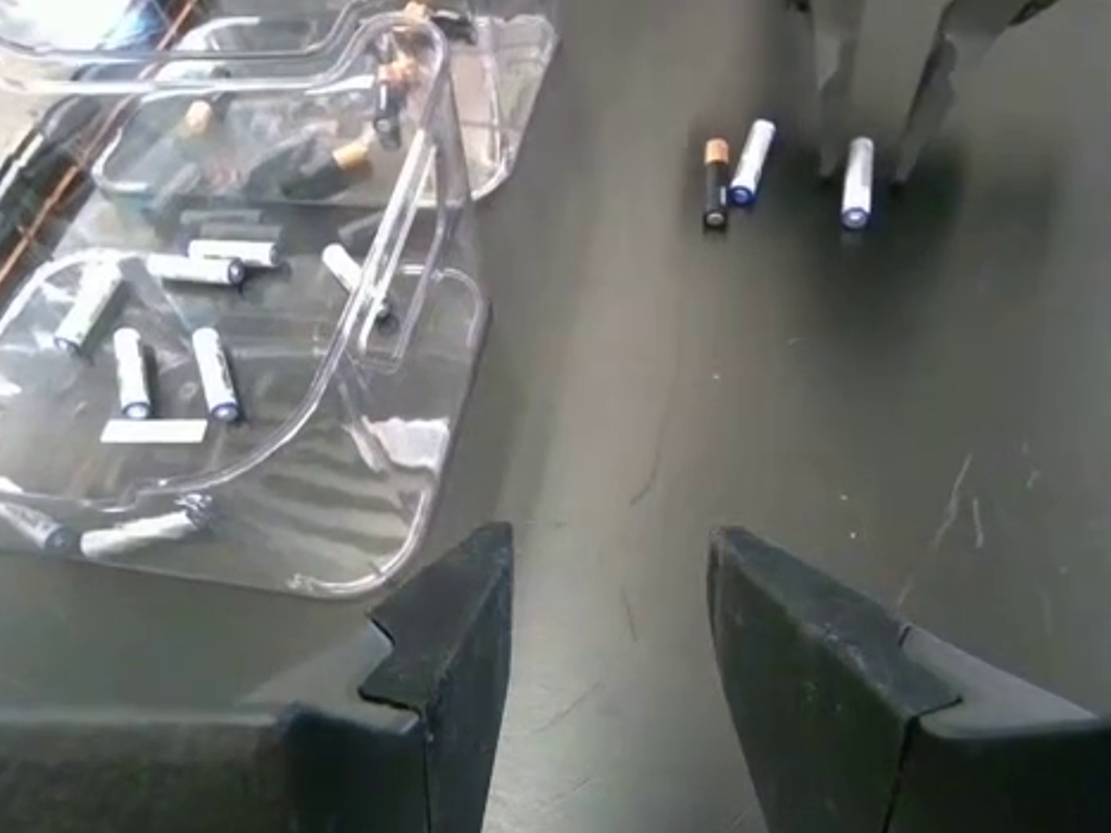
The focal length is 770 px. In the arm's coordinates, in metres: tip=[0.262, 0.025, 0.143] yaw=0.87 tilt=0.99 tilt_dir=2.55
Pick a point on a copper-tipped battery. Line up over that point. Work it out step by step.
Copper-tipped battery: at (717, 151)
Where the gripper would land: (660, 775)
Offset right in the picture ≈ 0.048 m
Offset up in the picture ≈ 0.239 m
Picture right, in the arm's axes = (cos(yaw), sin(yaw)) = (cos(0.87), sin(0.87)) = (0.645, 0.764)
Picture up, in the arm's axes = (-sin(yaw), cos(yaw)) = (-0.764, 0.645)
Move = offset right · picture right + offset up · picture up = 0.048 · (0.645, 0.764) + 0.239 · (-0.764, 0.645) = (-0.152, 0.191) m
Goal = tip + move = (0.262, 0.025) + (-0.152, 0.191) = (0.110, 0.216) m
Distance to move = √((-0.152)² + 0.191²) = 0.244 m
Already lined up (within 0.02 m)? 0.244 ≥ 0.02, so no
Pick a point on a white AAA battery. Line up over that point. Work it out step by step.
White AAA battery: at (136, 403)
Where the gripper would land: (660, 775)
Offset right in the picture ≈ -0.192 m
Offset up in the picture ≈ 0.140 m
Picture right, in the arm's axes = (cos(yaw), sin(yaw)) = (cos(0.87), sin(0.87)) = (0.645, 0.764)
Picture up, in the arm's axes = (-sin(yaw), cos(yaw)) = (-0.764, 0.645)
Move = offset right · picture right + offset up · picture up = -0.192 · (0.645, 0.764) + 0.140 · (-0.764, 0.645) = (-0.231, -0.056) m
Goal = tip + move = (0.262, 0.025) + (-0.231, -0.056) = (0.031, -0.031) m
Distance to move = √((-0.231)² + (-0.056)²) = 0.238 m
Already lined up (within 0.02 m)? 0.238 ≥ 0.02, so no
